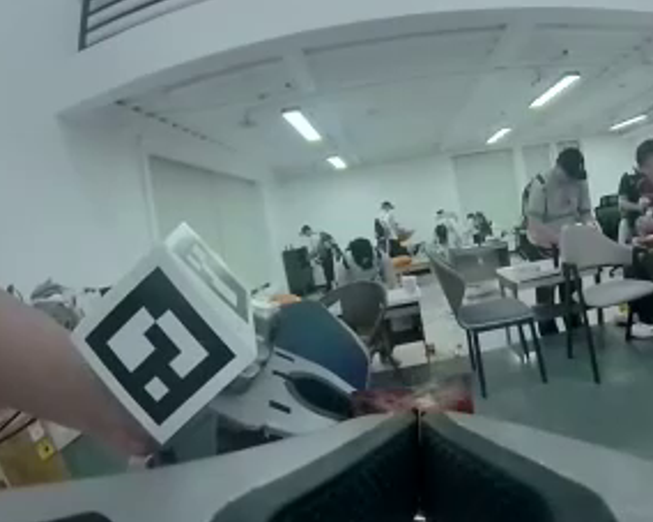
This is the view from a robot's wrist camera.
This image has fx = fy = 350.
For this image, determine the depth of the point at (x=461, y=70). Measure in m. 3.43
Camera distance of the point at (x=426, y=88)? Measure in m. 3.86
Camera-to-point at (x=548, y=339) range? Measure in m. 2.28
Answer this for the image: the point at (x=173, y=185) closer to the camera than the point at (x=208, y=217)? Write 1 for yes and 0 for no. 1
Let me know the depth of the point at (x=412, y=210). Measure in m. 6.36
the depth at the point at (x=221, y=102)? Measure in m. 3.80
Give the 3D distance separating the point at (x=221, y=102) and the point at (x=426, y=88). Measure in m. 2.44
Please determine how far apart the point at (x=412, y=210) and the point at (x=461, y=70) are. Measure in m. 3.19
